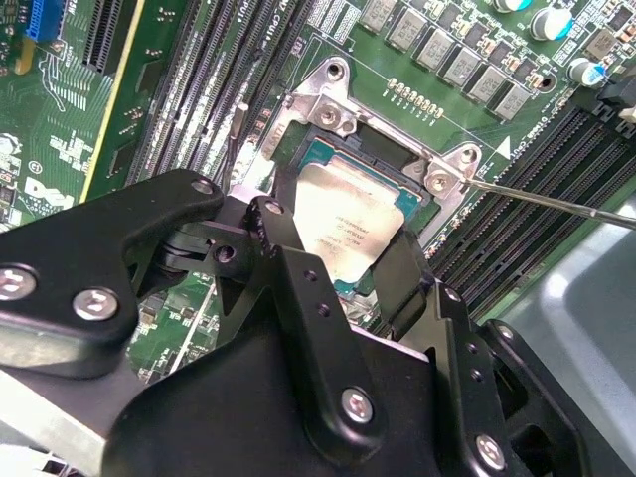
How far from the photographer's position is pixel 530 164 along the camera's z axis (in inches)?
5.58

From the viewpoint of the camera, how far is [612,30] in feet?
0.396

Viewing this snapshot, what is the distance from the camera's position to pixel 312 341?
70 mm

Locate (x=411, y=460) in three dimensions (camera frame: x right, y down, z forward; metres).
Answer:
(0.016, 0.038, 0.066)

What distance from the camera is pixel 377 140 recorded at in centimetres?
13.9

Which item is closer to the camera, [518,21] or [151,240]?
[151,240]

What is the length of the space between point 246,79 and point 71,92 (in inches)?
2.49

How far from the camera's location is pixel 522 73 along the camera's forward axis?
127 millimetres

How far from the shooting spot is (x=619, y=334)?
135mm

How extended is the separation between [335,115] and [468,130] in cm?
4.7

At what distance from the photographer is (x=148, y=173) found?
0.485 feet

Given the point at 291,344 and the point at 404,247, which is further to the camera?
the point at 404,247

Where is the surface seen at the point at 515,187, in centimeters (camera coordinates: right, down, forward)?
(7.5, -1.8, 14.7)

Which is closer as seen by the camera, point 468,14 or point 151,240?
point 151,240

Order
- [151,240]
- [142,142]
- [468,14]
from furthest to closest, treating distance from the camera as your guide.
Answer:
[142,142] → [468,14] → [151,240]

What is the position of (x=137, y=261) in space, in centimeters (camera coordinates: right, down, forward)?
(-3.9, 0.6, 8.6)

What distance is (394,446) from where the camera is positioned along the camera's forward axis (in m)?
0.067

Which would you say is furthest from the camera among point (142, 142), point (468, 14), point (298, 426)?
point (142, 142)

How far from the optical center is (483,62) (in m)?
0.123

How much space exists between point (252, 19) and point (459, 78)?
0.068 m

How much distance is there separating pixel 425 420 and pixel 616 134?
12.3 centimetres

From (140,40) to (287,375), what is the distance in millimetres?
92

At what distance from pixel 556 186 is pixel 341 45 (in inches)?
3.70
